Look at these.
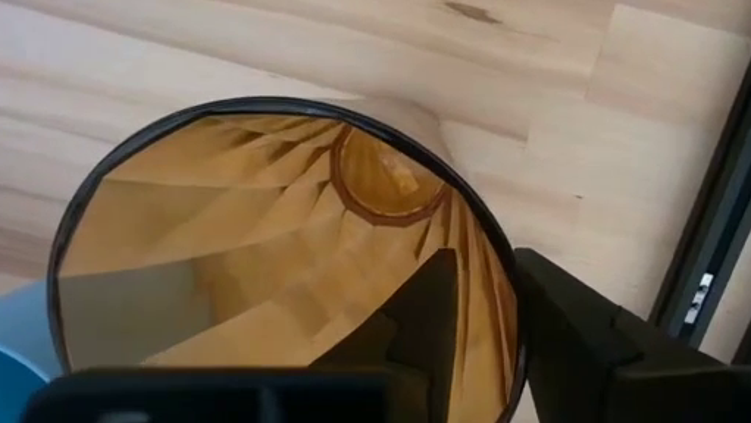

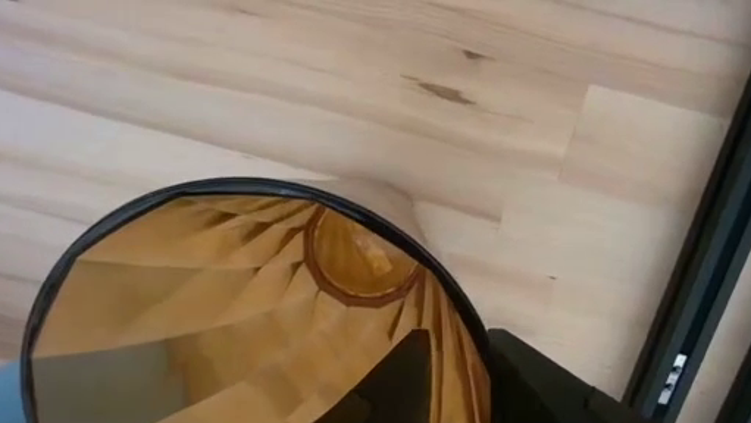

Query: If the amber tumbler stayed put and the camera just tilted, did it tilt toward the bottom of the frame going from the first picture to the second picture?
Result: No.
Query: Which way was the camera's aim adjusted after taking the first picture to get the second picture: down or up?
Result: Up.
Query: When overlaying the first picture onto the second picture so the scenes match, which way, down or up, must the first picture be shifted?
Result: Down.
